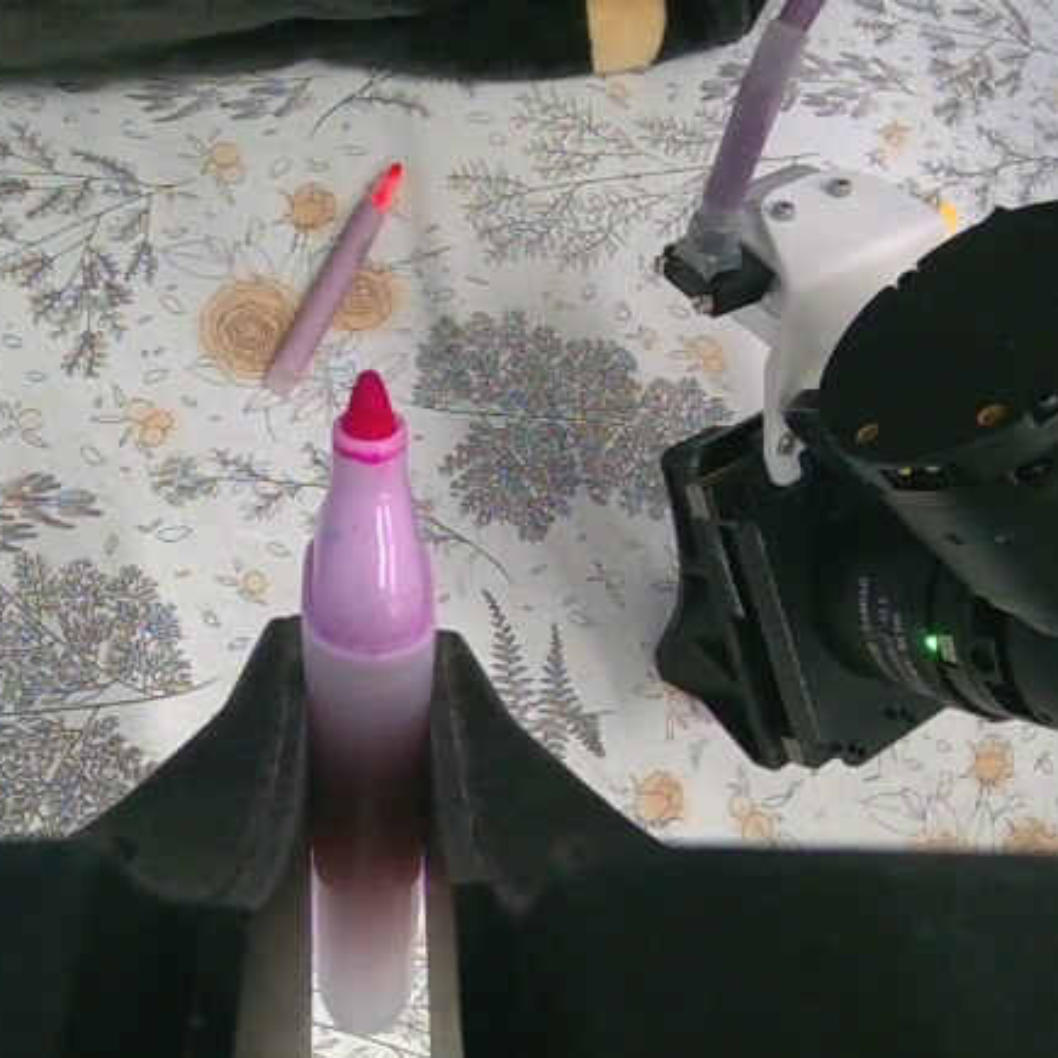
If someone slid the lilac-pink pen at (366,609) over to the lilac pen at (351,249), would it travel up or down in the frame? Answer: up
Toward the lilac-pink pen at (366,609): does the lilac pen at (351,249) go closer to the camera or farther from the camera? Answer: closer
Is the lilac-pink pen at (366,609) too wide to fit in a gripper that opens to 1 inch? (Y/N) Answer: N
